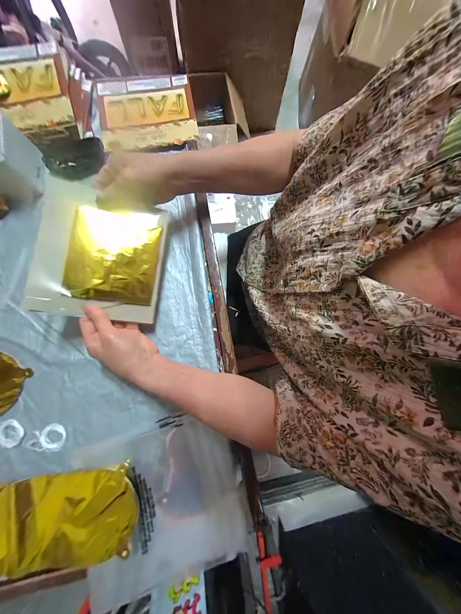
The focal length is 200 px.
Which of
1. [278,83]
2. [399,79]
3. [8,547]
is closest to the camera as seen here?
[399,79]

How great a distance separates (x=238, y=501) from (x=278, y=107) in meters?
1.955

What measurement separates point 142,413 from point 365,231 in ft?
1.362

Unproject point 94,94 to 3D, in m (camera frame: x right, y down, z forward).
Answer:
(-0.292, -0.455, 0.422)

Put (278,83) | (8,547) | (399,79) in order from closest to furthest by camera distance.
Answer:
1. (399,79)
2. (8,547)
3. (278,83)

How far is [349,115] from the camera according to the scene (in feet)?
0.723

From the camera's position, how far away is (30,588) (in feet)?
0.973

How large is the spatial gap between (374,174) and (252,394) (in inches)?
12.29

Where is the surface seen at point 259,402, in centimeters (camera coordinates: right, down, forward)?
(4.4, 14.5, 30.1)

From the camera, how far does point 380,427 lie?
7.25 inches

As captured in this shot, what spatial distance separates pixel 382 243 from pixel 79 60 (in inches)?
70.21

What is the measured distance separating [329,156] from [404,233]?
6.55 inches

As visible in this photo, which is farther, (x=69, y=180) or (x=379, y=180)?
(x=69, y=180)

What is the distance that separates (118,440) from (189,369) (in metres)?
0.187

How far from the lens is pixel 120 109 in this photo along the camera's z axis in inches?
16.02

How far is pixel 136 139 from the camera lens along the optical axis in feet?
1.336

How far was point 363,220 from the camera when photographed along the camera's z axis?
19.5 centimetres

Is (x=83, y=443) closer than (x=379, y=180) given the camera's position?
No

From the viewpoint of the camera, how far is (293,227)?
28.2 centimetres

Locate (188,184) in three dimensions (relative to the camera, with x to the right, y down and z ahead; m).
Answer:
(-0.068, -0.199, 0.320)

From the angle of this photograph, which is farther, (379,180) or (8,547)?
(8,547)

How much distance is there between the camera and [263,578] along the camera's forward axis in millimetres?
774

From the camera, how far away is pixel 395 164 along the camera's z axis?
18.3 centimetres
